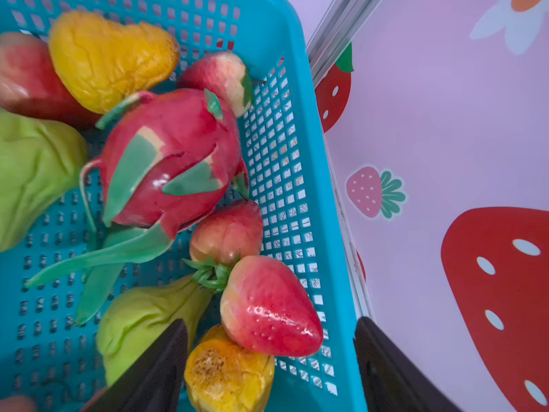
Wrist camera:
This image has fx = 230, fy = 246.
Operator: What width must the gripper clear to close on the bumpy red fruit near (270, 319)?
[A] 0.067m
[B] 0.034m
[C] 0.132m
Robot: A
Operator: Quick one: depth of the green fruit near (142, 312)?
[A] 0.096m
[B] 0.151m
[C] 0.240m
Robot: B
